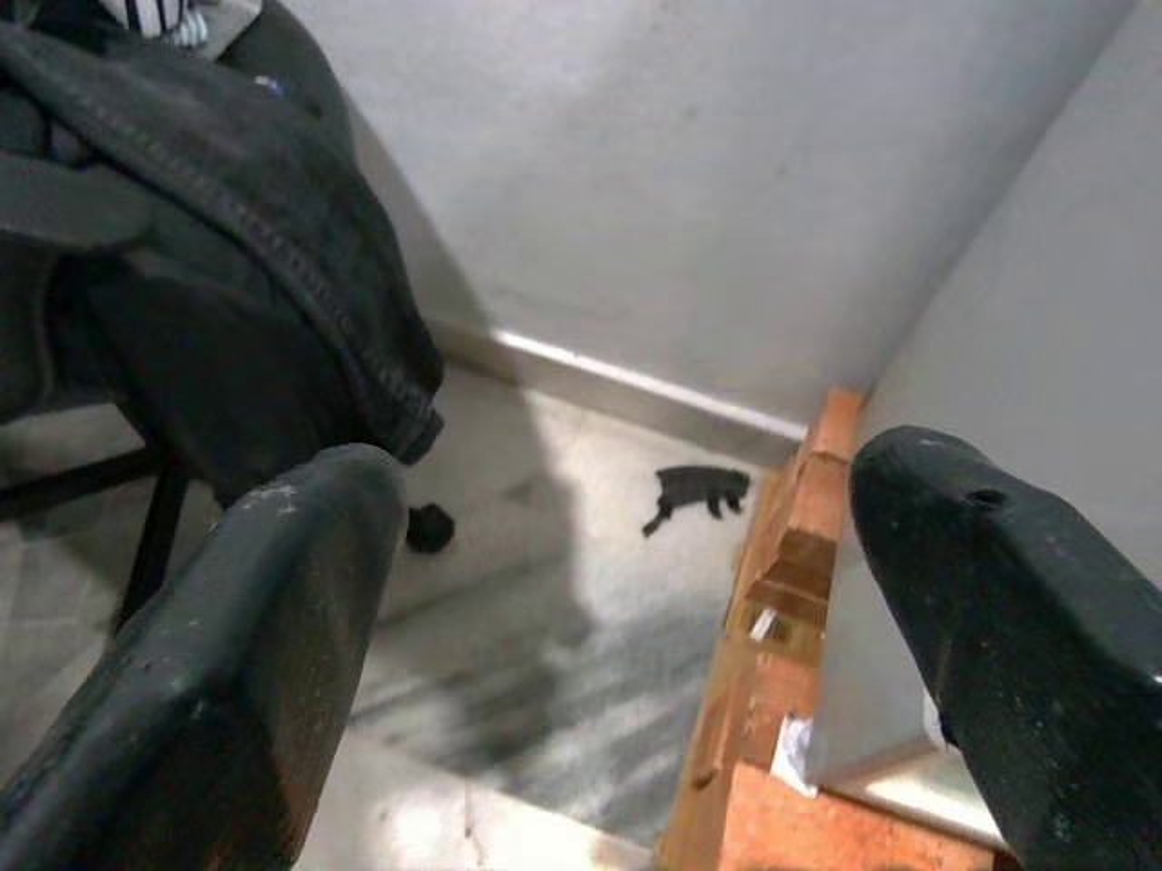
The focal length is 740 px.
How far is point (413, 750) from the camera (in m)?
0.75
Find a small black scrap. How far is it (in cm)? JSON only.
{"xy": [687, 485], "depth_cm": 92.4}
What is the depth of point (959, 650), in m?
0.08
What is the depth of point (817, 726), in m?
0.57
